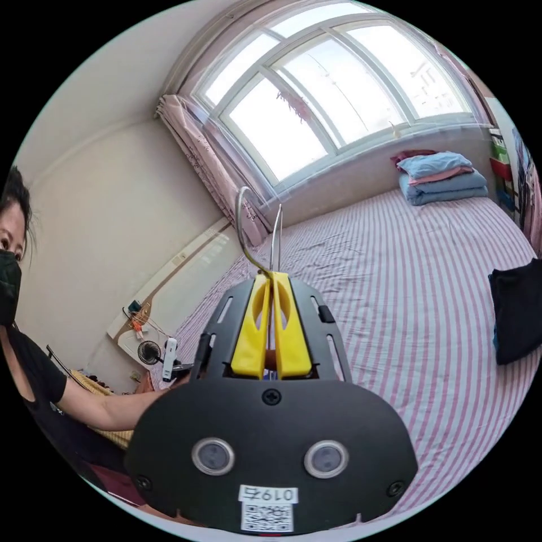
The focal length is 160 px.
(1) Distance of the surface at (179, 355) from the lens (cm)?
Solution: around 134.3 cm
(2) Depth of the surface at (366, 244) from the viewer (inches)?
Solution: around 39.5 in
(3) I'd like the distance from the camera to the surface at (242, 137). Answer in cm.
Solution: around 196.5 cm
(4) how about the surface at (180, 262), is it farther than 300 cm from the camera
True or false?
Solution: false
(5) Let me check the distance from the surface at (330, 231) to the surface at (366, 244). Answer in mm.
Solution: around 512 mm
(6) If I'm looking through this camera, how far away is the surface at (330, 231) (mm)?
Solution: around 1459 mm
